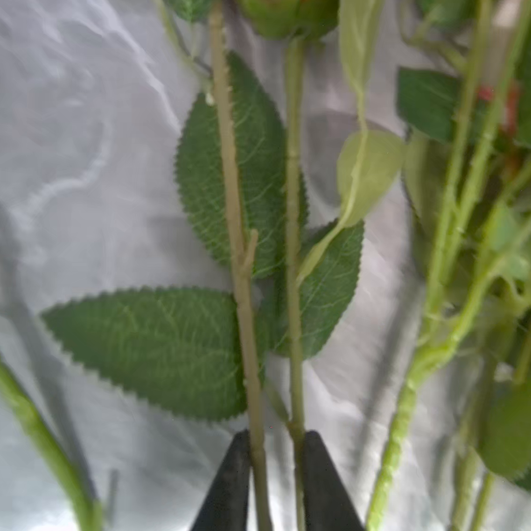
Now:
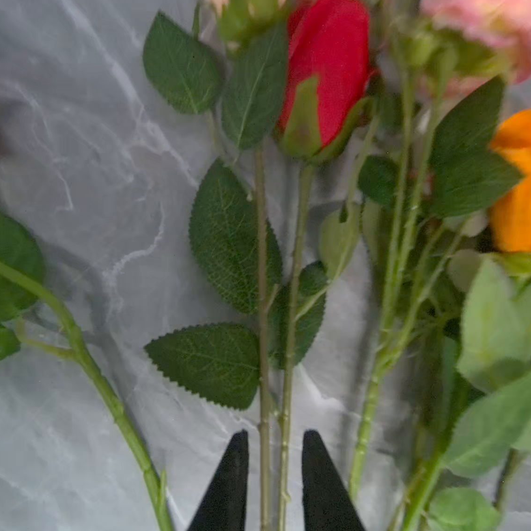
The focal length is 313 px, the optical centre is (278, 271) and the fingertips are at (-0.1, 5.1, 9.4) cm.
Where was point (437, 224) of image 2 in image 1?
[521, 163]
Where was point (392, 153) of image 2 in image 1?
[453, 62]
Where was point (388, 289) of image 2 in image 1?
[438, 257]
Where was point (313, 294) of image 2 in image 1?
[318, 243]
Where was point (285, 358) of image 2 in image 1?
[289, 340]
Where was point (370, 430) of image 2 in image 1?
[399, 453]
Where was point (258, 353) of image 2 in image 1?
[240, 334]
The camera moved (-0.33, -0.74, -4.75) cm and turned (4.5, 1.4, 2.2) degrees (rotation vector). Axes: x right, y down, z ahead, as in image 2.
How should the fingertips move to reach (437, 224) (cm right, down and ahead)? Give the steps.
Same point in image 1: (521, 163)
Lens distortion: small
Without the rotation = (521, 163) rotated by (-4.5, -1.4, -2.2) degrees = (500, 183)
Disparity in x = 500 - 437 = 63 px
Pixels from centre = 500 - 278 = 222 px
Depth = (focal length · move right - pixels from centre · move ahead) / disparity = (313 · (-0.33) - 222 · (-4.75)) / 63 = (-103.29 - (-1054.5)) / 63 = 951.21 / 63 = 15.1 cm
Right of the camera ≈ 7.8 cm
Down from the camera ≈ -2.1 cm
Offset = (right, down, depth) - fingertips = (7.8, -2.1, 15.1) - (-0.1, 5.1, 9.4) = (7.9, -7.2, 5.7) cm
If I closed now, would that point be between the fingertips? no
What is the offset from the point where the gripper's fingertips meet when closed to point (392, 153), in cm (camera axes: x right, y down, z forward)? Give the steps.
Same point in image 1: (453, 62)
Lens distortion: small
Without the rotation = (453, 62) rotated by (-4.5, -1.4, -2.2) degrees = (428, 92)
Disparity in y = 92 - 153 = -61 px
Pixels from centre = 92 - 271 = -179 px
Depth = (focal length · move down - pixels from centre · move ahead) / disparity = (313 · (-0.74) - (-179) · (-4.75)) / (-61) = (-231.62 - 850.25) / (-61) = -1081.87 / (-61) = 17.7 cm
Right of the camera ≈ 6.5 cm
Down from the camera ≈ -6.3 cm
Offset = (right, down, depth) - fingertips = (6.5, -6.3, 17.7) - (-0.1, 5.1, 9.4) = (6.6, -11.4, 8.3) cm
If I closed now, would that point be between the fingertips? no
